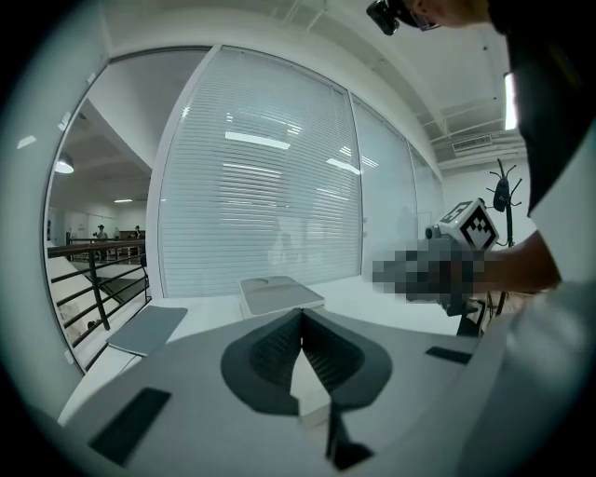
Q1. Find the depth of the spot at (213,267). A rough figure will do.
A1. 0.50 meters.

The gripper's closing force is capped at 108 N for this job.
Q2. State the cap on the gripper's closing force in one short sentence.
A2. The closing force is capped at 108 N.

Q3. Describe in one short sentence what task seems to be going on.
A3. A person seems to be using hand-held grippers to work with objects on a white table.

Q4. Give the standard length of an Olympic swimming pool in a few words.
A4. 50 metres long

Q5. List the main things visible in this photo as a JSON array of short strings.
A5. ["black gripper jaws", "white table", "flat grey rectangular object", "pale box-like object with rounded corners", "glass partition with blinds", "metal railing", "black coat stand", "person's arm", "cube with black-and-white marker", "ceiling lights"]

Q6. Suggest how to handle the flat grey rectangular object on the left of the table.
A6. Grip it gently by an edge, keeping it level.

Q7. The point located at (278,294) — depth? A rough figure will do.
A7. 0.38 meters.

